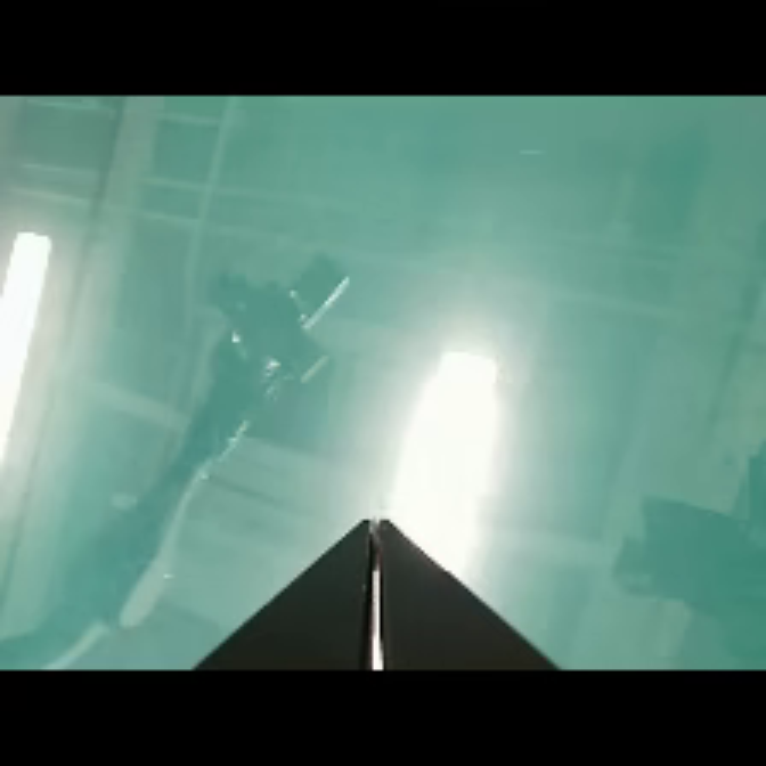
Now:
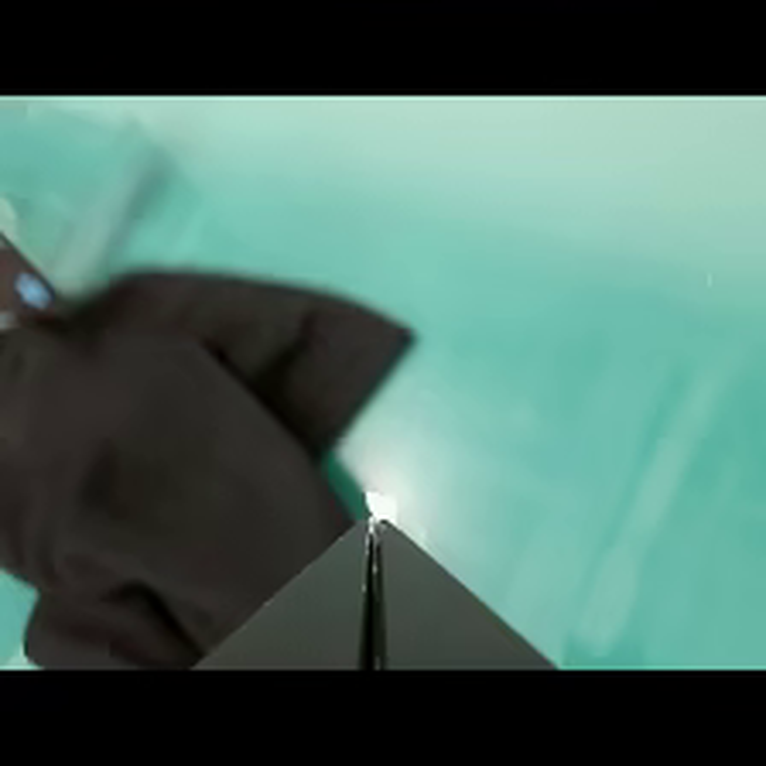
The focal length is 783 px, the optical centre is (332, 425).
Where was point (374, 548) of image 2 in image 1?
on the gripper
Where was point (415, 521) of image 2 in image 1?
[413, 369]
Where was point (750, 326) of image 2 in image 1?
out of view
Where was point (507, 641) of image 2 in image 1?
on the gripper
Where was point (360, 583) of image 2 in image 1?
on the gripper
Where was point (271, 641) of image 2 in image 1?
on the gripper
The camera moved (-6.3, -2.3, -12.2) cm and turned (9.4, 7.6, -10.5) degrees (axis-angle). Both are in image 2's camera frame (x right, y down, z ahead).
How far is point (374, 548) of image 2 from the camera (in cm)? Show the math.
In image 1: it moves with the camera, so can't triangulate
Depth by eye: about 15.0 cm
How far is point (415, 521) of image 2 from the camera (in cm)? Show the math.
In image 1: (413, 369)
Lens distortion: small
With the camera's turn undone = (413, 369) rotated by (-9.4, -7.6, 10.5) degrees = (306, 503)
Parallax in x = 306 - 415 = -109 px
Pixels from centre = 306 - 332 = -26 px
Depth = (focal length * move right - pixels from centre * move ahead) / parallax = (783 * (-6.3) - (-26) * (-12.2)) / (-109) = (-4932.9 - 317.2) / (-109) = -5250.1 / (-109) = 48.2 cm
